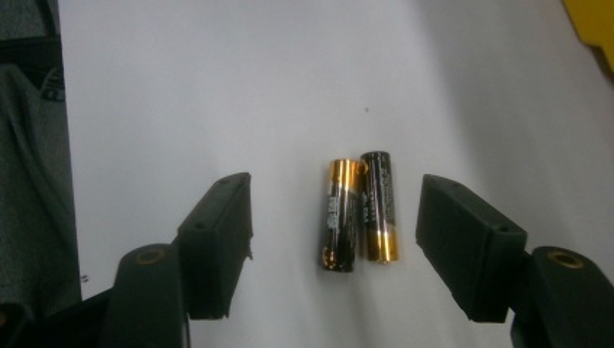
Judging by eye, the battery seen at (378, 197) is 13.7 cm from the camera.
The battery seen at (378, 197) is roughly 1.2 cm across.
The longest visible dimension of the battery seen at (378, 197) is 4.8 cm.
